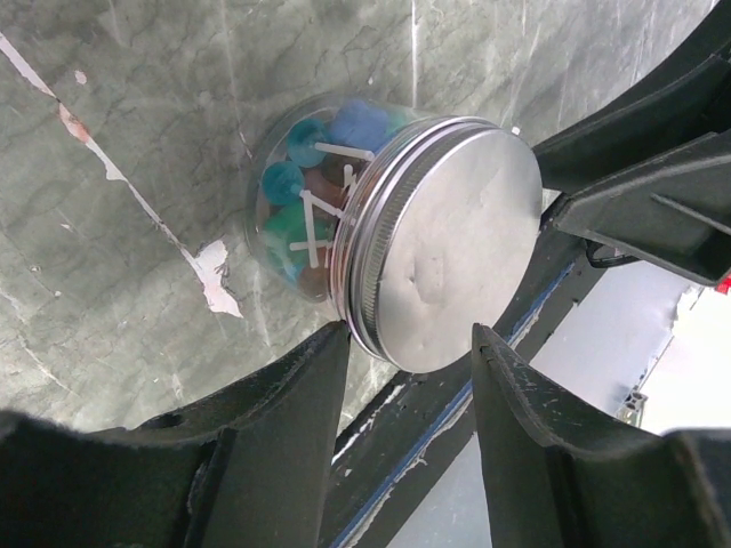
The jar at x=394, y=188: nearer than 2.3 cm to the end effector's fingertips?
No
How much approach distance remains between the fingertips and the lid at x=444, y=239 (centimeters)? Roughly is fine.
2 cm
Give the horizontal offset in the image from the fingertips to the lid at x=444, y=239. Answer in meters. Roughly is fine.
Right 0.01 m
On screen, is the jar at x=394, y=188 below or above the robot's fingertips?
Above
